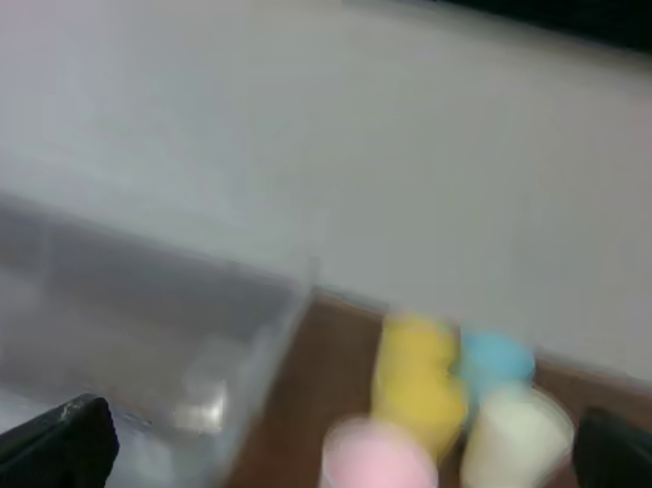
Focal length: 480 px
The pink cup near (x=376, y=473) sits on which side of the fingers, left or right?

right

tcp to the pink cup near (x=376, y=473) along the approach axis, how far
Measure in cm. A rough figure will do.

18 centimetres

